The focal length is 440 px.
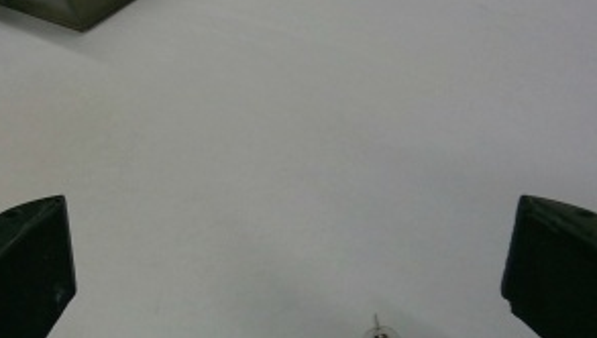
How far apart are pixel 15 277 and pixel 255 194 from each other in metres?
0.118

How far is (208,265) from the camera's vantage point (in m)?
0.158

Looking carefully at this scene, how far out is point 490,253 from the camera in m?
0.148

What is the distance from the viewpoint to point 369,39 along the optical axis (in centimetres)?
24.5

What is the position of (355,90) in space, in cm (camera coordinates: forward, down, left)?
(21.6, -3.7, -2.6)

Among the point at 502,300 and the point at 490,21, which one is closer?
the point at 502,300

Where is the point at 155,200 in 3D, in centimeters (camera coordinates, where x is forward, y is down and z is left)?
(18.4, 1.3, 6.1)

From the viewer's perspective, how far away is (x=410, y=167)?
0.178 m

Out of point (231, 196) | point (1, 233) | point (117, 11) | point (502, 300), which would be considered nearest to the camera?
point (1, 233)

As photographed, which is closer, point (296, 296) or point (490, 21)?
point (296, 296)

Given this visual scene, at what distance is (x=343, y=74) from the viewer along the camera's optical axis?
0.227 m

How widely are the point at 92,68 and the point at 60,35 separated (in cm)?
7.1

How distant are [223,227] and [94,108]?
0.125m

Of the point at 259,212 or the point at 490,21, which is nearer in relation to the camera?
the point at 259,212

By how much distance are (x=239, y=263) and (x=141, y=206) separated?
0.055 meters

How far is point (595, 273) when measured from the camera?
2.88 inches

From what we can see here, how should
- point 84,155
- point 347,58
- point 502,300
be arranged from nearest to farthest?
point 502,300, point 84,155, point 347,58

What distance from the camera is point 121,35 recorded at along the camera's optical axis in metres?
0.298

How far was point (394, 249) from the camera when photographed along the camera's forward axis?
0.504 feet

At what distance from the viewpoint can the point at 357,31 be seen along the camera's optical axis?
25.3 centimetres

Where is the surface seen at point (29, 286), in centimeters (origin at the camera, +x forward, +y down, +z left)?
(6.7, 1.9, 4.4)

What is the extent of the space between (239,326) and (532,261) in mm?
89

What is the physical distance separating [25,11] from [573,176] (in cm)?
39.9
